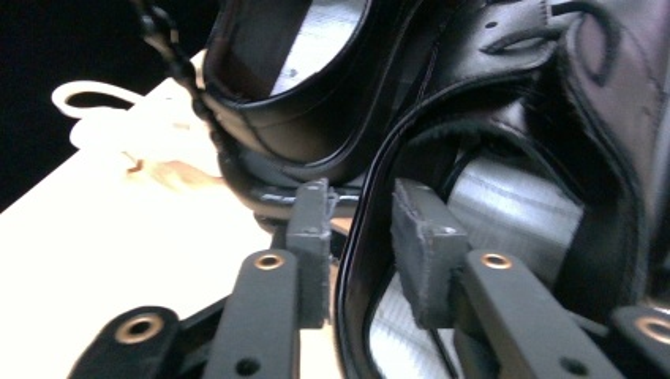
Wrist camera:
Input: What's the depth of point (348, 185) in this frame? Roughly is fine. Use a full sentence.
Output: Point (348, 185) has a depth from the camera of 22 cm.
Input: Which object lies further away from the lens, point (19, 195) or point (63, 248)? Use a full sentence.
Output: Out of point (19, 195) and point (63, 248), the one further from the camera is point (19, 195).
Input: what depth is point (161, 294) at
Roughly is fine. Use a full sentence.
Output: Point (161, 294) has a depth from the camera of 31 cm.
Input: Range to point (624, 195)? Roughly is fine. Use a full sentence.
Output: Point (624, 195) appears at a camera distance of 9 cm.
